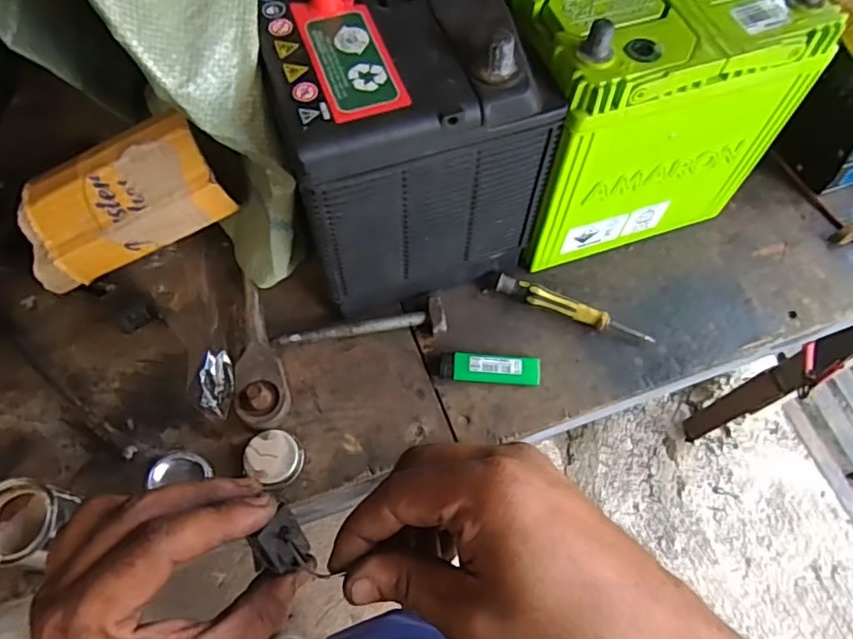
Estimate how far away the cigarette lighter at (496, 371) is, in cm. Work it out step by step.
Edges: (440, 365), (540, 373)
Physical span parallel to the image plane ≈ 8.1 cm
Span in the image = √((540 - 440)² + (373 - 365)²) = 100 px
Focal length ≈ 590 px
Depth = focal length × physical span / span in the image = 590 × 8.1 / 100 = 47.8 cm
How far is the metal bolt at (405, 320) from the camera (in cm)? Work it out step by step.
Edges: (275, 343), (441, 297)
Physical span parallel to the image plane ≈ 14.3 cm
Span in the image = √((441 - 275)² + (343 - 297)²) = 172 px
Depth = focal length × physical span / span in the image = 590 × 14.3 / 172 = 49.1 cm
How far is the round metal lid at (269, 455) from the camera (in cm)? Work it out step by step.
Edges: (242, 459), (304, 459)
Physical span parallel to the image plane ≈ 4.7 cm
Span in the image = 304 - 242 = 62 px
Depth = focal length × physical span / span in the image = 590 × 4.7 / 62 = 44.7 cm
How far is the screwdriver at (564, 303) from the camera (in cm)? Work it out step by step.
Edges: (495, 280), (655, 340)
Physical span parallel to the image plane ≈ 14.4 cm
Span in the image = √((655 - 495)² + (340 - 280)²) = 171 px
Depth = focal length × physical span / span in the image = 590 × 14.4 / 171 = 49.7 cm
